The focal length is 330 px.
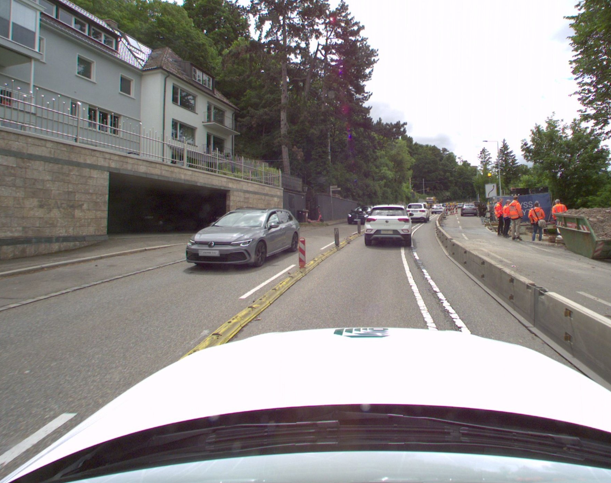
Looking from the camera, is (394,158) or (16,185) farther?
(394,158)

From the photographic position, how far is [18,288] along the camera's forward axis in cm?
706

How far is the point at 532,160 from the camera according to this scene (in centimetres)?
2278

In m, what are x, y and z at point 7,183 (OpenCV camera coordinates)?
(-7.36, -1.51, 9.58)

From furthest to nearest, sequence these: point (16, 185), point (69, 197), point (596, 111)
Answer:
point (596, 111) > point (69, 197) > point (16, 185)

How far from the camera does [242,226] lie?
936cm

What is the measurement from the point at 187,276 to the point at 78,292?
5.98ft

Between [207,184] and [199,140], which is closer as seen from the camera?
[207,184]

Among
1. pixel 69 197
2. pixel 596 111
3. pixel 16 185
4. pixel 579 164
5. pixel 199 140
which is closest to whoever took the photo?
pixel 16 185

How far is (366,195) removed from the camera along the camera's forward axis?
39.1 metres

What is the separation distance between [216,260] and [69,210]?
5285mm

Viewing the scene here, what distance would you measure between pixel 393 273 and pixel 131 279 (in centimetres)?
550

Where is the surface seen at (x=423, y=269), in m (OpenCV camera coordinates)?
(2.82, 0.65, 7.70)

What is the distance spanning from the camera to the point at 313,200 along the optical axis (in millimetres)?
29303

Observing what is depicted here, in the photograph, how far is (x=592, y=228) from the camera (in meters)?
8.34

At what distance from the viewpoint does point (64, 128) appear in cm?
2295

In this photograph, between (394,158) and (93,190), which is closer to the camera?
(93,190)

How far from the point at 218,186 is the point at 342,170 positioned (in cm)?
1953

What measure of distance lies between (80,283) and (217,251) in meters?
2.62

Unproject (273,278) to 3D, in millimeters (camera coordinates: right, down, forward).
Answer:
(-589, 730, 7245)

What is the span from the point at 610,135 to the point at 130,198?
26387mm

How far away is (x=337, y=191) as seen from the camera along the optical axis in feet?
113

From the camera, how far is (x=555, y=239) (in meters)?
12.1
